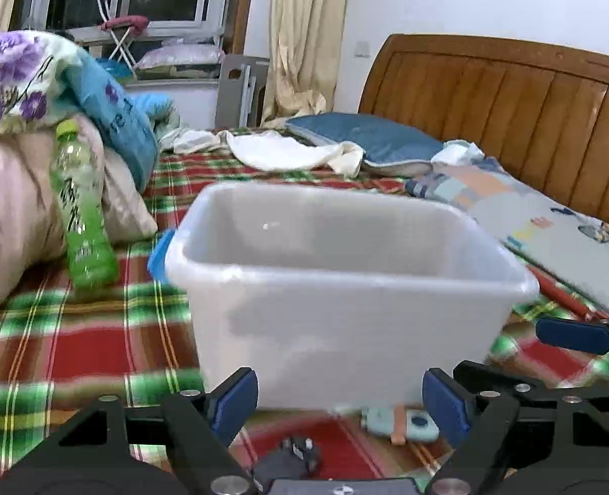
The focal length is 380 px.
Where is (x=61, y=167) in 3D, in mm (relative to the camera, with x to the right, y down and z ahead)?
(-298, -106, 382)

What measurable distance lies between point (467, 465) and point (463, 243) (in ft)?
1.105

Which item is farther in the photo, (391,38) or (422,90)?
(391,38)

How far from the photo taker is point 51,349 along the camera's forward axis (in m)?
0.312

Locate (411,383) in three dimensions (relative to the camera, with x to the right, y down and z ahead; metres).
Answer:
(0.089, 0.113, 0.290)

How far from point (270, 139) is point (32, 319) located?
41.49 inches

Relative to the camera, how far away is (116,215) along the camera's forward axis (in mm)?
509

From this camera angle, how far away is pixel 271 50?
76.09 inches

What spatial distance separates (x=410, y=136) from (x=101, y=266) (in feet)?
3.423

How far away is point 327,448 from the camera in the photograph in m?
0.256

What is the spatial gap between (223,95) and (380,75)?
92.4cm

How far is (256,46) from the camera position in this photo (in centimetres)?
198.9

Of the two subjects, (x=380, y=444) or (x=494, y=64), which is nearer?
(x=380, y=444)

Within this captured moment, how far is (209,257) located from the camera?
1.045ft

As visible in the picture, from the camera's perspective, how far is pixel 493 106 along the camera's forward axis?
1086 mm

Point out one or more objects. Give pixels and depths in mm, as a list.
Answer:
- small pale blue toy (400, 423): 271 mm
- white tub (340, 295): 233 mm
- checked blanket (64, 350): 314 mm
- pillow (566, 240): 623 mm
- green bottle (81, 220): 390 mm

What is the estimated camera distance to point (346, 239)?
40.0 cm
